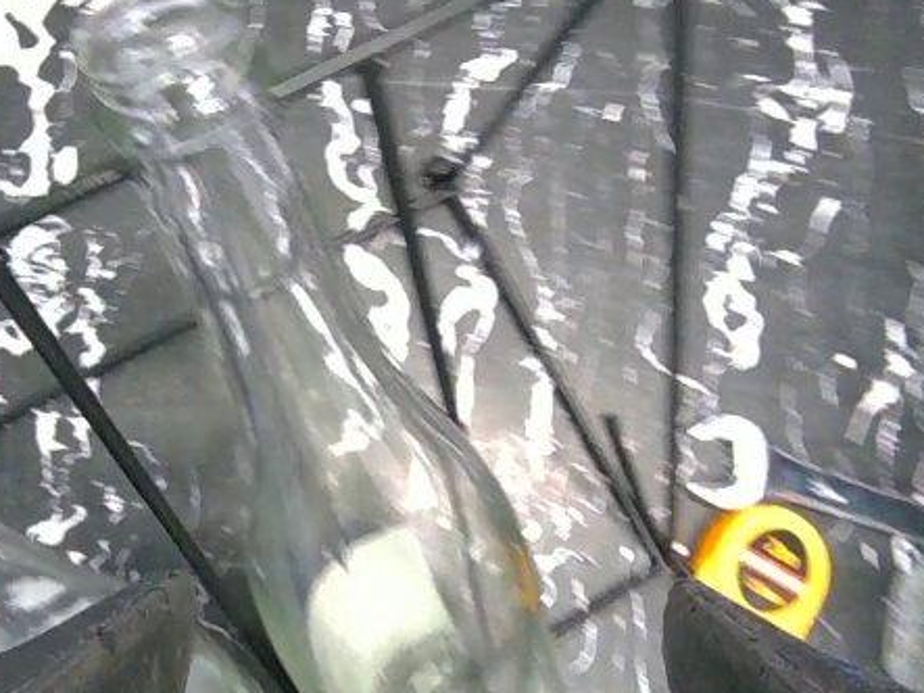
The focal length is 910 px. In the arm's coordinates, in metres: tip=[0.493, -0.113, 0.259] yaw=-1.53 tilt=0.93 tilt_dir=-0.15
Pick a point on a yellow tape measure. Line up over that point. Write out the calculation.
Yellow tape measure: at (764, 554)
Where the gripper would land: (296, 544)
Error right in the image ≈ 0.206 m
Error up in the image ≈ -0.005 m
Image right, in the arm's axes = (cos(yaw), sin(yaw)) = (cos(-1.53), sin(-1.53)) = (0.041, -0.999)
Image up, in the arm's axes = (-sin(yaw), cos(yaw)) = (0.999, 0.041)
Move = error right × image right + error up × image up = 0.206 × (0.041, -0.999) + (-0.005) × (0.999, 0.041) = (0.003, -0.206) m
Target = tip + move = (0.493, -0.113) + (0.003, -0.206) = (0.496, -0.319) m
Distance to move = √(0.003² + (-0.206)²) = 0.206 m
Lined up before the move (within 0.02 m)? 0.206 ≥ 0.02, so no
